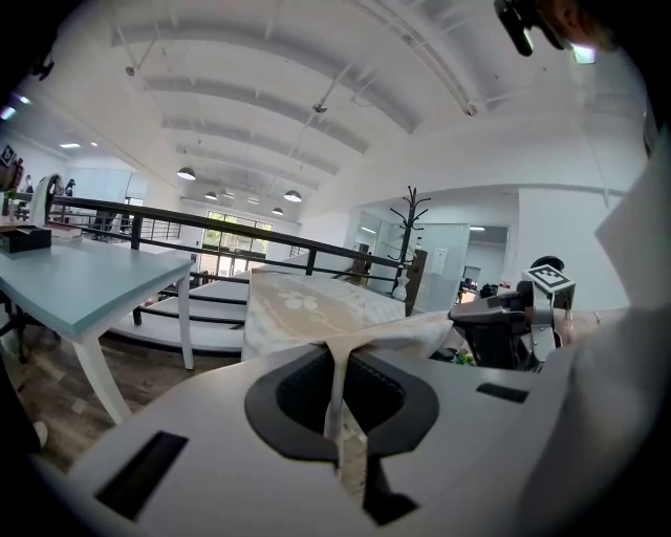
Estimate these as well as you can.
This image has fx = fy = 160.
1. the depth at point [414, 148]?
approx. 243.9 centimetres
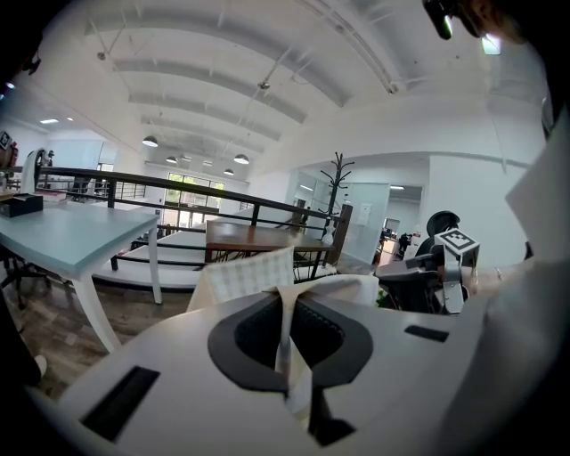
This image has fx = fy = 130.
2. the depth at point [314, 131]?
approx. 319.7 centimetres
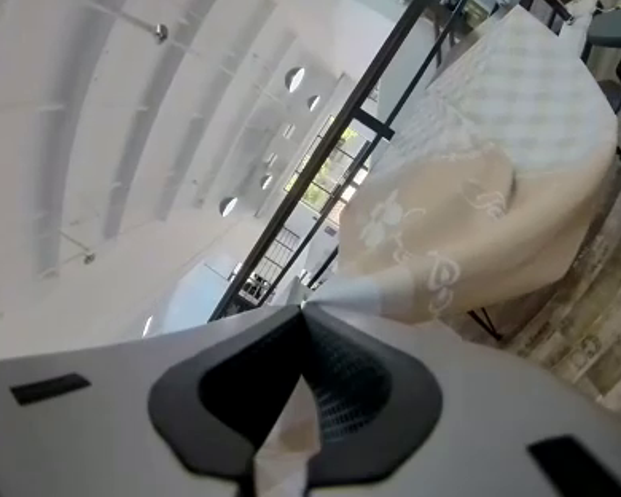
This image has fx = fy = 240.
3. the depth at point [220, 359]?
approx. 6.9 centimetres
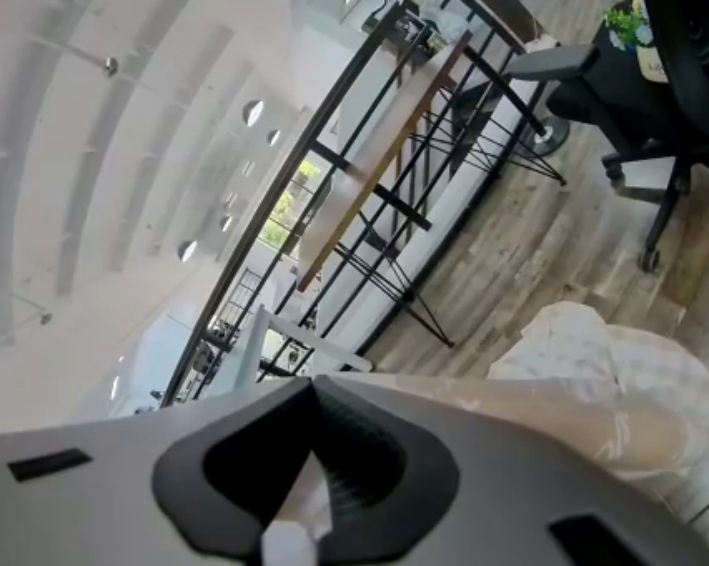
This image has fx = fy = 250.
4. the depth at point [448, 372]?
approx. 108.0 centimetres
